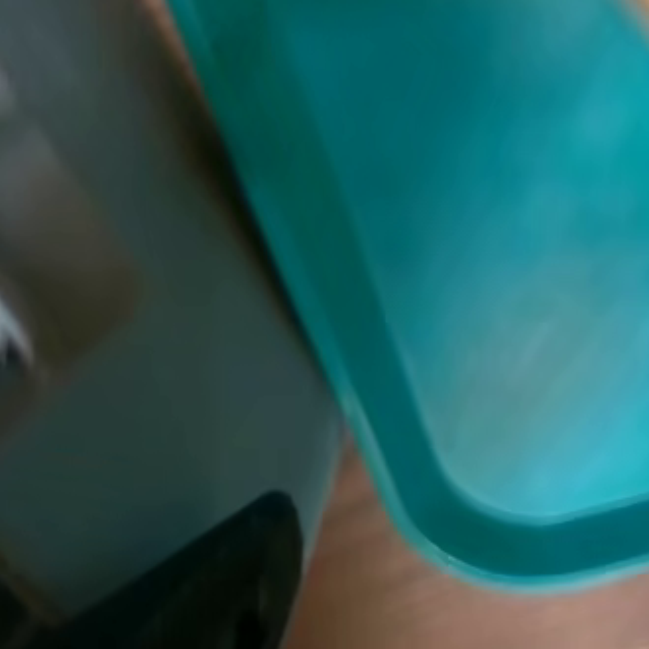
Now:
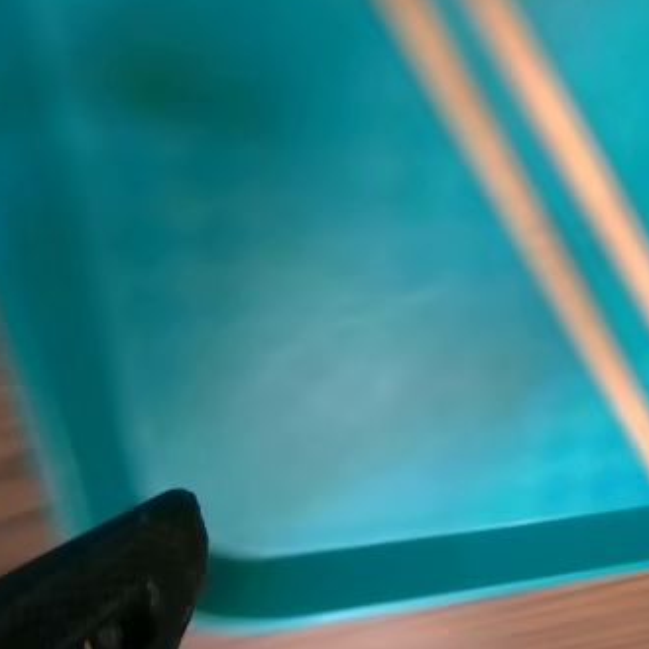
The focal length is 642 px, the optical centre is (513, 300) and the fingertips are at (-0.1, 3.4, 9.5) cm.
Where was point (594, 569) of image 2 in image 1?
out of view
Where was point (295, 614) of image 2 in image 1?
[586, 568]
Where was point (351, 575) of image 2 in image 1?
[630, 526]
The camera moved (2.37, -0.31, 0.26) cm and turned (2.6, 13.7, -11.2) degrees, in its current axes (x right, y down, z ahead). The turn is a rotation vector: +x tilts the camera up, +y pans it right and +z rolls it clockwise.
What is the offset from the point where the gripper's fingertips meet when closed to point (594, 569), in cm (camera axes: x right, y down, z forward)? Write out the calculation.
In image 1: out of view, so can't triangulate
Depth by eye ~ 21.0 cm
Right of the camera = (x - centre x) * depth / focal length = (594 - 513) * 21.0 / 642 = 2.6 cm
Down from the camera = (y - centre y) * depth / focal length = (569 - 300) * 21.0 / 642 = 8.8 cm
From the fingertips = (right, down, depth) - fingertips = (2.6, 8.8, 21.0) - (-0.1, 3.4, 9.5) = (2.7, 5.4, 11.5) cm
Would the fingertips close on that exact spot? no
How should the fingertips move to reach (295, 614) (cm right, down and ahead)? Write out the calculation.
In image 1: (586, 568)
Lens distortion: small
Without the rotation = (586, 568) rotated by (-2.6, -13.7, 11.2) degrees = (374, 600)
Shift in x = 374 - 295 = 79 px
Pixels from centre = 374 - 513 = -139 px
Depth = (focal length * move right - pixels from centre * move ahead) / shift = (642 * 2.37 - (-139) * 0.26) / 79 = (1521.54 - (-36.14)) / 79 = 1557.68 / 79 = 19.7 cm
Right of the camera = (x - centre x) * depth / focal length = (295 - 513) * 19.7 / 642 = -6.7 cm
Down from the camera = (y - centre y) * depth / focal length = (614 - 300) * 19.7 / 642 = 9.6 cm
From the fingertips = (right, down, depth) - fingertips = (-6.7, 9.6, 19.7) - (-0.1, 3.4, 9.5) = (-6.6, 6.2, 10.2) cm
Would the fingertips close on that exact spot? no
